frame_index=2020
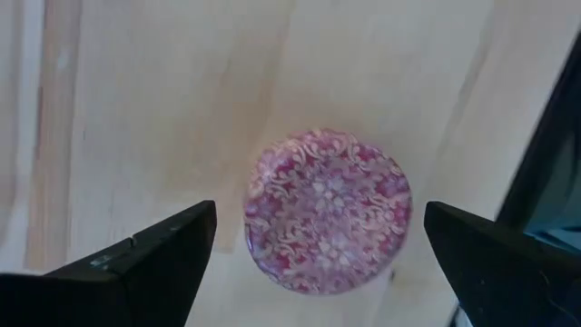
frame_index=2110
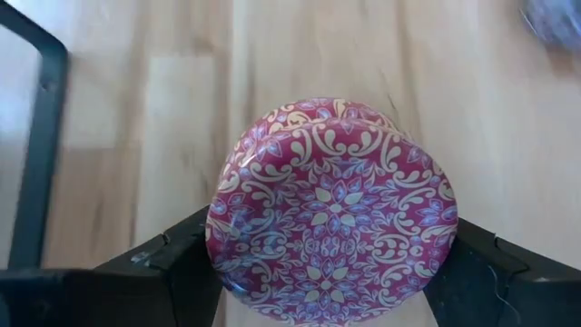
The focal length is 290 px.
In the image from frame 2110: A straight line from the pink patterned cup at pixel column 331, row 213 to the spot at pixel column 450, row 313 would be 4 cm long.
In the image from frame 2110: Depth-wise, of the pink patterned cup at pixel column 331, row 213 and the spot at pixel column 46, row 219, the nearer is the pink patterned cup at pixel column 331, row 213.
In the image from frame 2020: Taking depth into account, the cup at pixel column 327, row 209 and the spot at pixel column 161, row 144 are 7 cm apart.
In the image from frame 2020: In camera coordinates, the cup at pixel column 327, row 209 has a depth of 9 cm.
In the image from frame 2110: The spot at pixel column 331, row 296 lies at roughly 8 cm from the camera.
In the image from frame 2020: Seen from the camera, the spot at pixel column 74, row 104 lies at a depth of 11 cm.
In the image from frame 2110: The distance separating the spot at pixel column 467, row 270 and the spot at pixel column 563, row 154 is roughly 11 cm.
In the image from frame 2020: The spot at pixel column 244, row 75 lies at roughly 11 cm from the camera.
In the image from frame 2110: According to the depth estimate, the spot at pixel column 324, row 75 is 14 cm from the camera.
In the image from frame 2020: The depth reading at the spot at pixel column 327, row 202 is 9 cm.
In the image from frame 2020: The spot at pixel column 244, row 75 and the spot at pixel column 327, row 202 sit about 6 cm from each other.
